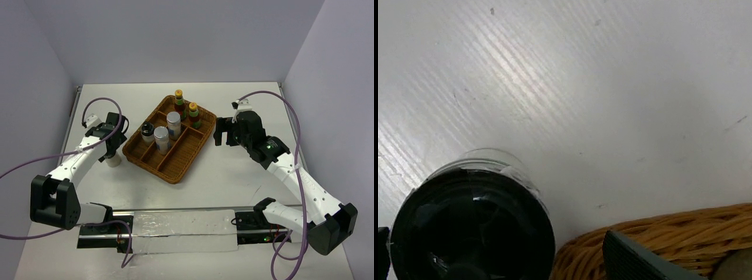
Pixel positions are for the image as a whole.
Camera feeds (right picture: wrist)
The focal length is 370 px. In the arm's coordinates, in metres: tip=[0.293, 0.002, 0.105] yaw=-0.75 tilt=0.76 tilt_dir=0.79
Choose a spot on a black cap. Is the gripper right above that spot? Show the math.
Black cap: at (472, 246)
Spot straight below the gripper: (495, 235)
Error right in the image ≈ -0.008 m
Error up in the image ≈ 0.001 m
Image right, in the arm's axes = (cos(yaw), sin(yaw)) = (cos(-0.75), sin(-0.75)) = (0.732, -0.682)
Image up, in the arm's axes = (-sin(yaw), cos(yaw)) = (0.682, 0.732)
Move = error right · image right + error up · image up = -0.008 · (0.732, -0.682) + 0.001 · (0.682, 0.732) = (-0.005, 0.006) m
Target = tip + move = (0.293, 0.002) + (-0.005, 0.006) = (0.288, 0.008) m
Length of the move = √((-0.005)² + 0.006²) = 0.008 m
Lined up (within 0.02 m)? 0.008 < 0.02, so yes
